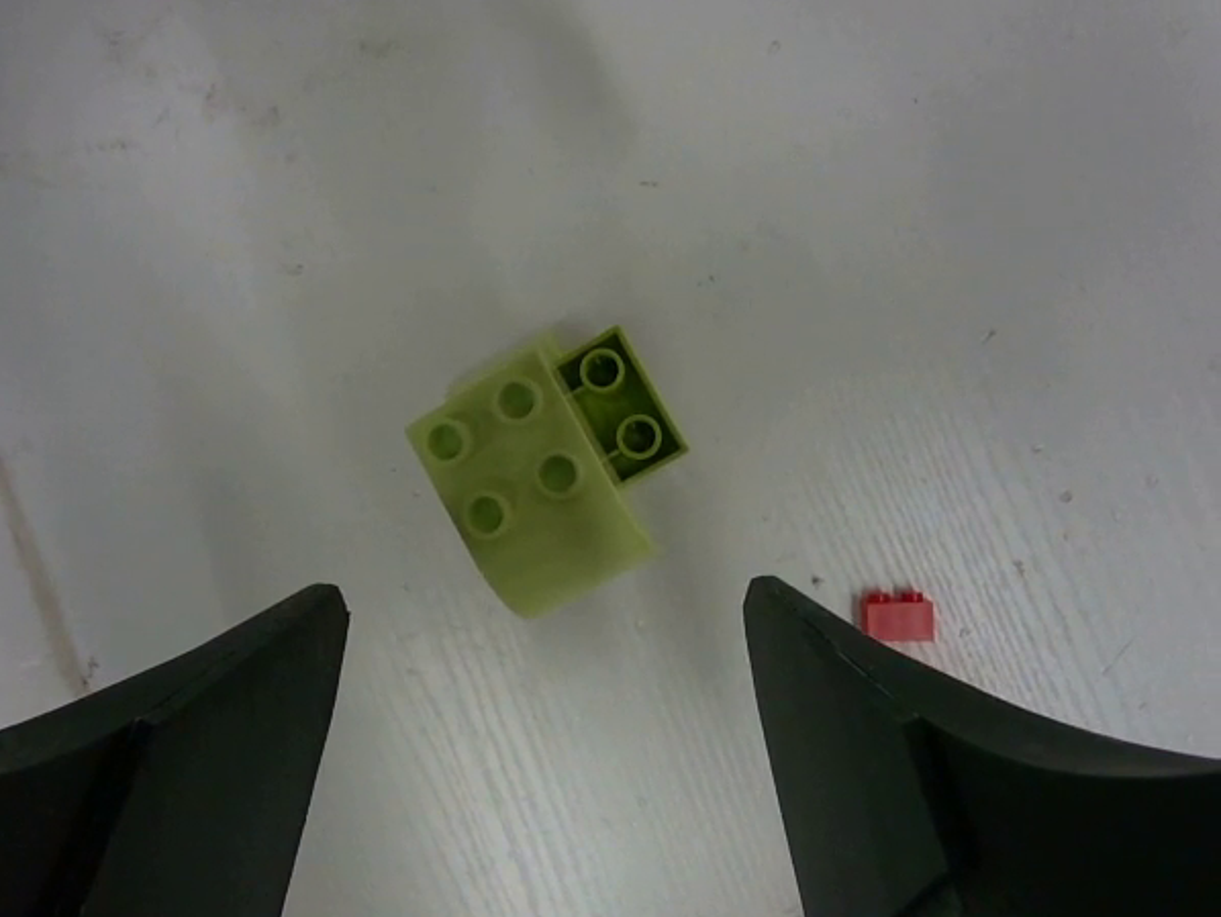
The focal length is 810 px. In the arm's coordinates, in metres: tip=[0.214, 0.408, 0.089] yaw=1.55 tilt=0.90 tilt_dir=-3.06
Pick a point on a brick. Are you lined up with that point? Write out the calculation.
Brick: at (538, 478)
Where the gripper would land if it went straight down: (553, 592)
Error right in the picture ~ 0.000 m
Error up in the picture ~ 0.022 m
Picture right, in the arm's axes = (cos(yaw), sin(yaw)) = (cos(1.55), sin(1.55)) = (0.021, 1.000)
Picture up, in the arm's axes = (-sin(yaw), cos(yaw)) = (-1.000, 0.021)
Move = error right * picture right + error up * picture up = 0.000 * (0.021, 1.000) + 0.022 * (-1.000, 0.021) = (-0.022, 0.000) m
Goal = tip + move = (0.214, 0.408) + (-0.022, 0.000) = (0.192, 0.408) m
Length of the move = sqrt((-0.022)**2 + 0.000**2) = 0.022 m
Lined up (within 0.02 m)? 0.022 >= 0.02, so no
